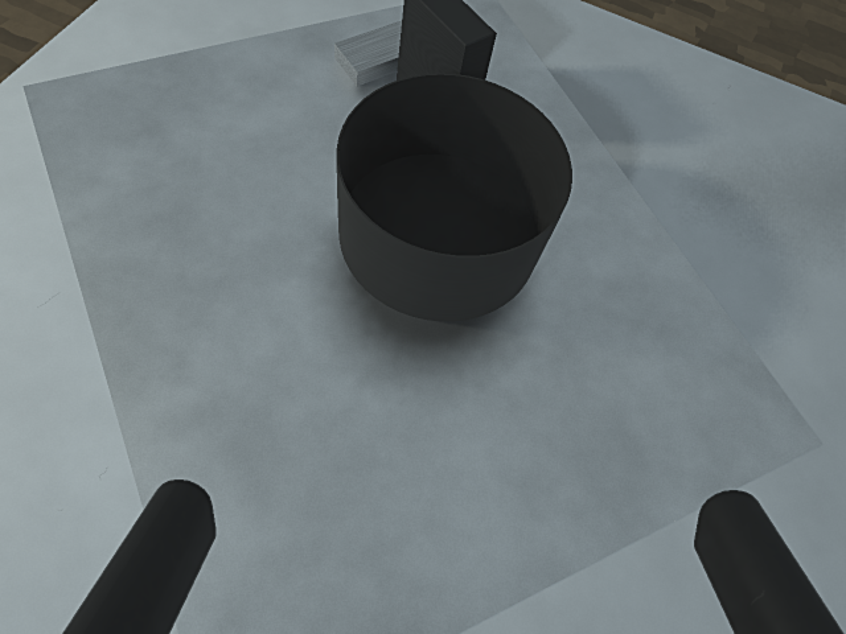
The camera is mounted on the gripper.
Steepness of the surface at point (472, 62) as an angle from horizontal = 90 degrees
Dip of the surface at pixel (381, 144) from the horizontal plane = 89 degrees
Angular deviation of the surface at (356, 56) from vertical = 89 degrees
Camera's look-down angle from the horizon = 61 degrees
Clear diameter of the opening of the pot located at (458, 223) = 5.2 in
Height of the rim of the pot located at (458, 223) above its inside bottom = 2.7 in
